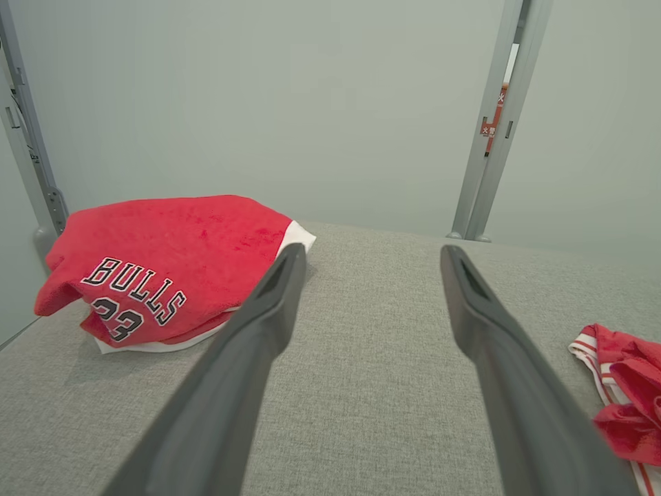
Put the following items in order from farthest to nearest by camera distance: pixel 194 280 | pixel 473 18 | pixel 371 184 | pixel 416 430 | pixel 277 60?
pixel 371 184
pixel 277 60
pixel 473 18
pixel 194 280
pixel 416 430

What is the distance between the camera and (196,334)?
0.267 metres

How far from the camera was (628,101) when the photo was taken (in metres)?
0.572

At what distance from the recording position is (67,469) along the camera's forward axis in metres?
0.199

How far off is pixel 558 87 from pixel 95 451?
81.1cm

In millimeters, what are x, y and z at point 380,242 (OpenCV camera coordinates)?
(66, -8, 435)

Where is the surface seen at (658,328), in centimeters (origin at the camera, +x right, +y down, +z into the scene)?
(32.4, 8.1, 29.5)

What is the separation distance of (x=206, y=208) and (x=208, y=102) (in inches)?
18.54

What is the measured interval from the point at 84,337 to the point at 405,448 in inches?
10.40

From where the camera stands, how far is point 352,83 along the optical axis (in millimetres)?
645

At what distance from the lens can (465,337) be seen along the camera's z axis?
8.0 centimetres

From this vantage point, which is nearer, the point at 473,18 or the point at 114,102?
the point at 473,18

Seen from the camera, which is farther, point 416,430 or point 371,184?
point 371,184

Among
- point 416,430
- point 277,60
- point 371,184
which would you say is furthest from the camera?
point 371,184

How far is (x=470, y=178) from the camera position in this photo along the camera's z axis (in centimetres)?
69.8

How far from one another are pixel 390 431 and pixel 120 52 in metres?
0.834

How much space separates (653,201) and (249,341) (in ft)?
3.063

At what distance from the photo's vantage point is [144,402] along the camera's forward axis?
23.4 cm

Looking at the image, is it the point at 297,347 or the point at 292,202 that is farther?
the point at 292,202

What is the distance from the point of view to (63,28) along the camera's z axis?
2.221ft

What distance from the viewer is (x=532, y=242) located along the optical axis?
0.743m

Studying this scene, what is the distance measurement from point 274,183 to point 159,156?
267mm

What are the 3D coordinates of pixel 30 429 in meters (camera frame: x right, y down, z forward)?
(-0.187, 0.113, 0.218)
